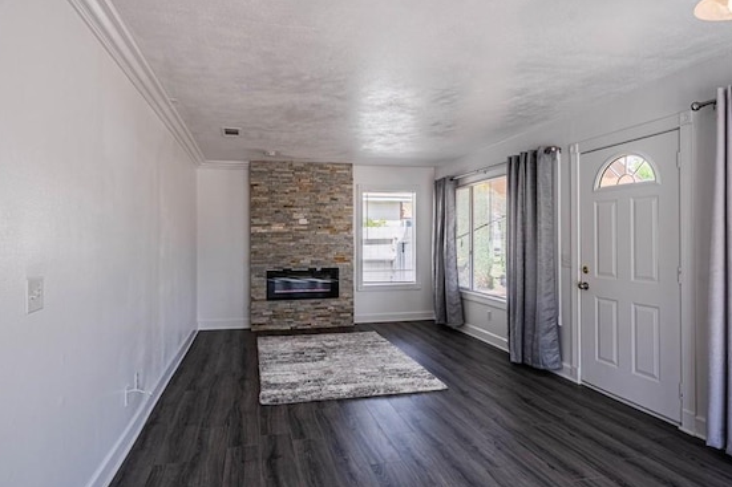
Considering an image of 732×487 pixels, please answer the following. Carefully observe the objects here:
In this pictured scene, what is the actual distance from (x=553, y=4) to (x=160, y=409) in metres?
3.77

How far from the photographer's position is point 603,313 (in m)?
3.71

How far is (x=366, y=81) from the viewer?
9.76 feet

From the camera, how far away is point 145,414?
2.99m

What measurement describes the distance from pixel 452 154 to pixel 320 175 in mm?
1980

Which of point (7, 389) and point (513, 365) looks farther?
point (513, 365)

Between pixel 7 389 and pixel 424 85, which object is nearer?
pixel 7 389

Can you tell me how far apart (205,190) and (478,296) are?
4273 mm

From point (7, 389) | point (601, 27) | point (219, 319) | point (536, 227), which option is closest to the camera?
point (7, 389)

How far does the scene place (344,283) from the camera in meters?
6.44

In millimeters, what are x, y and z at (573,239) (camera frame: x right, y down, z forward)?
(1963, -41, 3990)

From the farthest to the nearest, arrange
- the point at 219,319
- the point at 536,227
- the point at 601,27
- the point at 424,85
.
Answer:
the point at 219,319
the point at 536,227
the point at 424,85
the point at 601,27

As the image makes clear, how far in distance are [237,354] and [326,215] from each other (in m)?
2.49

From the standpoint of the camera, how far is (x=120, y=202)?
7.95 ft

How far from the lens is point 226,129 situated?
4184 millimetres

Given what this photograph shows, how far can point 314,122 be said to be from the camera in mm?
4007

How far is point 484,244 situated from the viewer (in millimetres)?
5681

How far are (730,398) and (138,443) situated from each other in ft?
12.2

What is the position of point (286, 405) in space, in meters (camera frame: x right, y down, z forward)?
(-0.66, 1.32, 3.34)

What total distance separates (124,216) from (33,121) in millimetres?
1145

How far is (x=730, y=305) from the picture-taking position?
261 centimetres

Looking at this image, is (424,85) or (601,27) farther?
(424,85)

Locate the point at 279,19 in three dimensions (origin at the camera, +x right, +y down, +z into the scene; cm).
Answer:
(-45, -117, 209)
